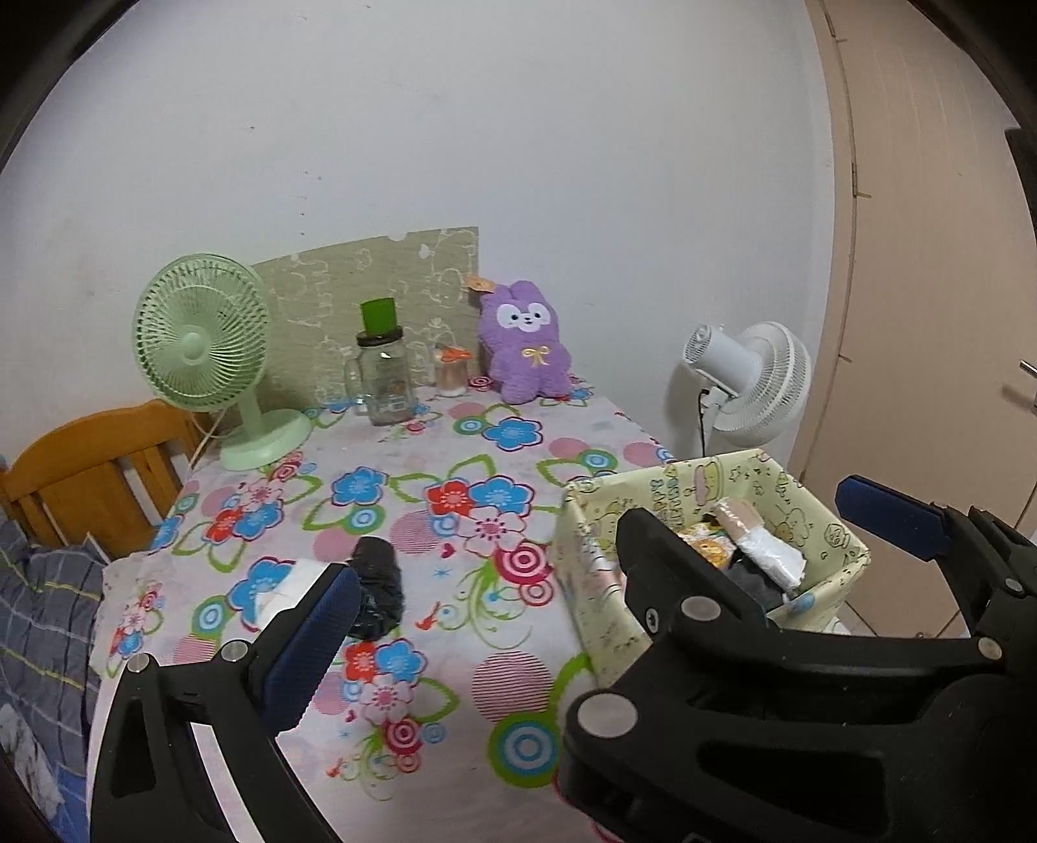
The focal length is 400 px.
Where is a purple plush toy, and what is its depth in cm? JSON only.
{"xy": [531, 364], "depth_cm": 61.2}
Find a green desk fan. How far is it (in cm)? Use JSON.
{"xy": [203, 317], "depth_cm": 34.1}
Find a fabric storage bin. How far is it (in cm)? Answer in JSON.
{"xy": [675, 490], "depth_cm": 30.3}
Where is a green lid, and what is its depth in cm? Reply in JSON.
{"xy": [380, 311], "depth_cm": 51.4}
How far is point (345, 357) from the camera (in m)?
0.647
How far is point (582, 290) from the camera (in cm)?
72.5
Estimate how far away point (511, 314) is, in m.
0.624
